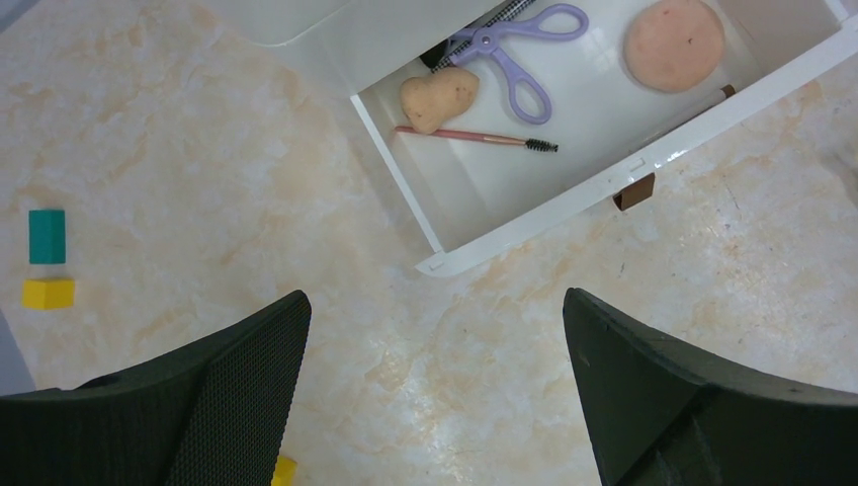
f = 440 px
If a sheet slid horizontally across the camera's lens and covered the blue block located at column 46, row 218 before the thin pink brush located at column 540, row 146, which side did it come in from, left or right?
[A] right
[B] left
B

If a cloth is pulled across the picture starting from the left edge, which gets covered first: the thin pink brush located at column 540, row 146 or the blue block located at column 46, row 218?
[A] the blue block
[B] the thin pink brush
A

